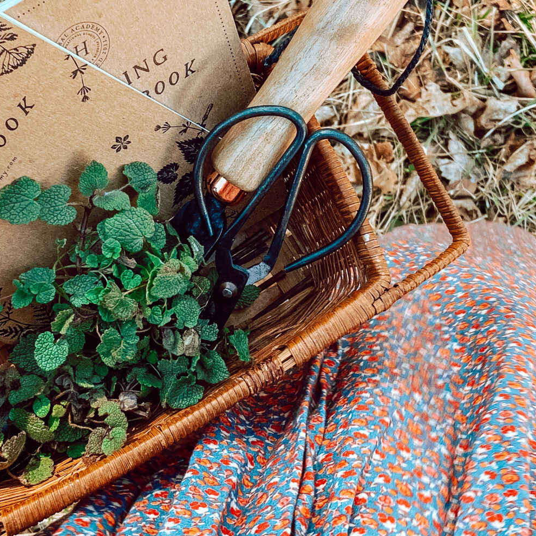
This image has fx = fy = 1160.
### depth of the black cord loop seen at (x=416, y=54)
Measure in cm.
57.0 cm

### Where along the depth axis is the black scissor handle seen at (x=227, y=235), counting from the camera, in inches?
20.3 in

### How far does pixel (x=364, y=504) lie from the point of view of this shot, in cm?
45.3 cm

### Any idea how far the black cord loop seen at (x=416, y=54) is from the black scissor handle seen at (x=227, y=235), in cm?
14.0 cm

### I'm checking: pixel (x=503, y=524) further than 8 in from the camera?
yes

